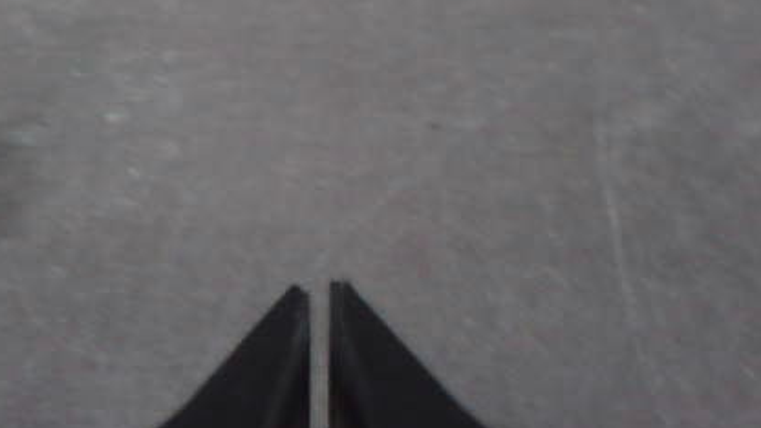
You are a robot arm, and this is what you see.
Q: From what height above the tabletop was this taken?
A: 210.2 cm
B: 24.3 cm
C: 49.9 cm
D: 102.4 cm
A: B: 24.3 cm
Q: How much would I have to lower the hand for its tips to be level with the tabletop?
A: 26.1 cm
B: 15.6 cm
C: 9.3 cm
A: B: 15.6 cm
